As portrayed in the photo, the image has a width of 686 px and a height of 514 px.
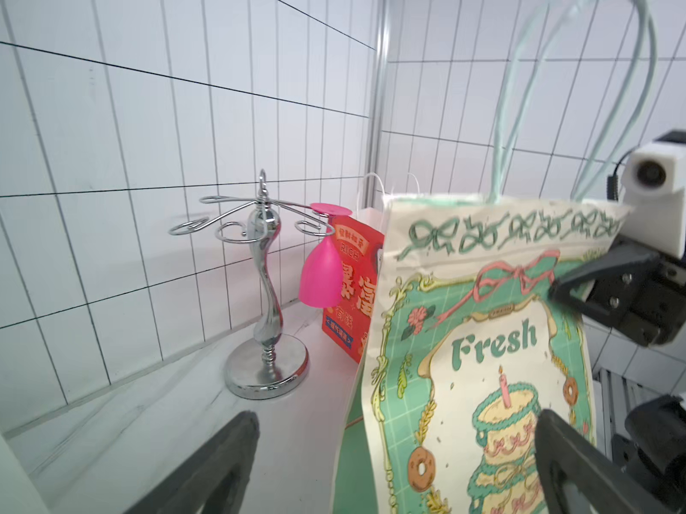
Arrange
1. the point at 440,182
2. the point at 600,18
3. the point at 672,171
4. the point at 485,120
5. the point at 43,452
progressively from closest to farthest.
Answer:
the point at 672,171, the point at 43,452, the point at 600,18, the point at 485,120, the point at 440,182

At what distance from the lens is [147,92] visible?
0.476m

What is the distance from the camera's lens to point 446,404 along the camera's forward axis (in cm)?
16.7

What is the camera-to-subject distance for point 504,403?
175 millimetres

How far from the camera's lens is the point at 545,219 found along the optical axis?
15.7cm

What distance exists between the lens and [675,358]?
50.5cm

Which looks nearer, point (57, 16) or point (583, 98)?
point (57, 16)

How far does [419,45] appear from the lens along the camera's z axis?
2.302ft

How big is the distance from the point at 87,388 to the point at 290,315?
1.140 ft

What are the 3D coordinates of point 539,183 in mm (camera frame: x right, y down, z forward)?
(439, -153, 587)

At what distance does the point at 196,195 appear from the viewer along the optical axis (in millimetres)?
567

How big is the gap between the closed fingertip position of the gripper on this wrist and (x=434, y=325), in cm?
7.3

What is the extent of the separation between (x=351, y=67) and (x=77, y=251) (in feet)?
2.149

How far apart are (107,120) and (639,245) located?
2.092ft

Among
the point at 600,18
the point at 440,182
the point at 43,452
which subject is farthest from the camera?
the point at 440,182

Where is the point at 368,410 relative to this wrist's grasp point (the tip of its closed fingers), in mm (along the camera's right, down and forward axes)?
(0, 25, 58)

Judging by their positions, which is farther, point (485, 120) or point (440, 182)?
point (440, 182)

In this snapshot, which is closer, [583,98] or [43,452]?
[43,452]

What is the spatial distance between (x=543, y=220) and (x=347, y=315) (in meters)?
0.460

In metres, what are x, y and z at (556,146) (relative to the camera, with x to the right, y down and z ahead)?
(0.452, -0.219, 0.551)

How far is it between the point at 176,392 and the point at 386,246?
528mm

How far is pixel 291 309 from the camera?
0.742 m

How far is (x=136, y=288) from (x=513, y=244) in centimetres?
58.9

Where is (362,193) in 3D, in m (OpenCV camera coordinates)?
(0.070, -0.184, 0.904)

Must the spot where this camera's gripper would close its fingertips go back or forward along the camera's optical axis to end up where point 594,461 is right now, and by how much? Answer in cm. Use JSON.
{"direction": "back", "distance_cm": 3.5}

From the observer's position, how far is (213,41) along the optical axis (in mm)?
515

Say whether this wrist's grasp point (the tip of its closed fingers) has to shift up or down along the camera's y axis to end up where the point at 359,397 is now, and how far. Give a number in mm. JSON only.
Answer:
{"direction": "down", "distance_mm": 19}
